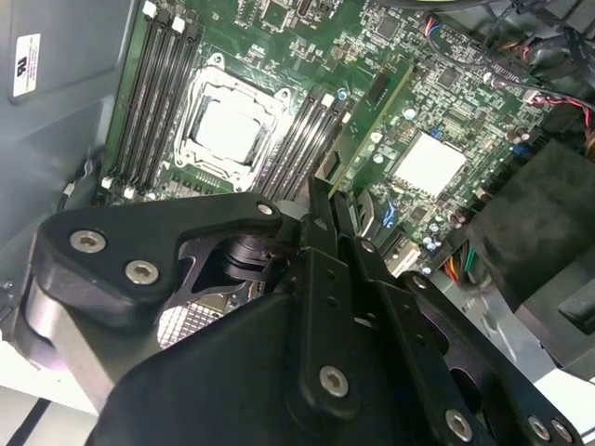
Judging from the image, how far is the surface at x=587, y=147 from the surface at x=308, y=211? Somewhere around 21.9 centimetres.
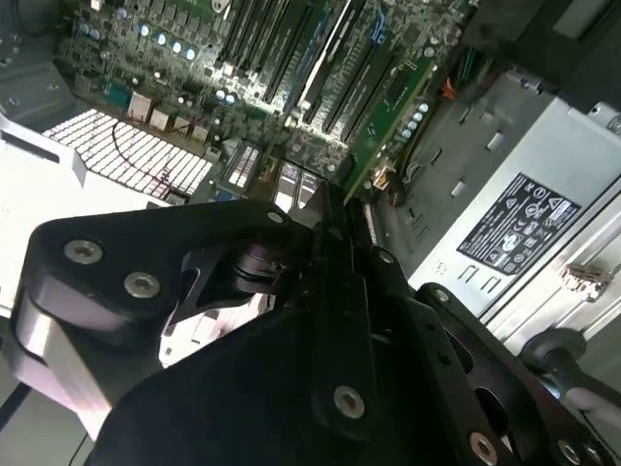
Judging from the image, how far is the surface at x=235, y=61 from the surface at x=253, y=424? Somewhere around 33.9 centimetres.
